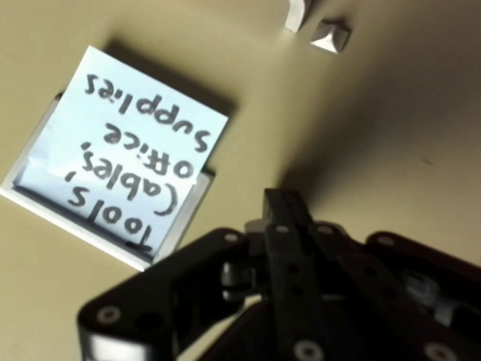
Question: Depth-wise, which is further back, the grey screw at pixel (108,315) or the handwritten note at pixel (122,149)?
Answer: handwritten note

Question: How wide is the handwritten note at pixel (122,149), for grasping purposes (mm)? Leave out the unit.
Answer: 89

